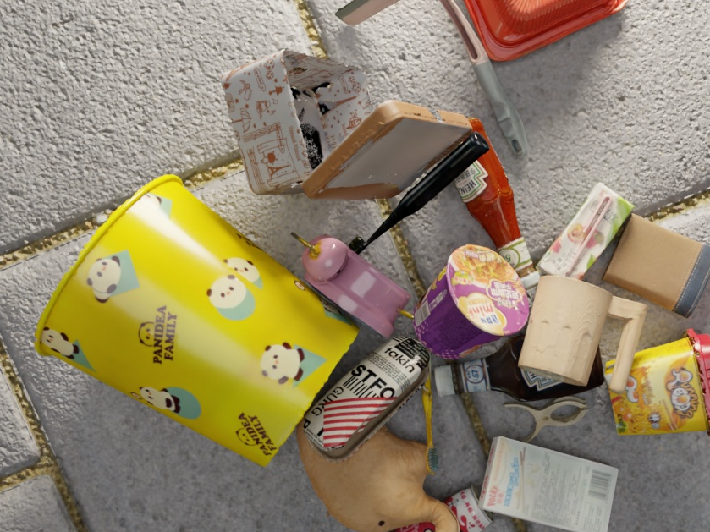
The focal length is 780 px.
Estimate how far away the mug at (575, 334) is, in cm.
85.6
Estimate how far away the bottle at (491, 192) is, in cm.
89.6
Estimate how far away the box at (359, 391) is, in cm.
86.1
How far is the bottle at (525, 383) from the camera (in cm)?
91.7
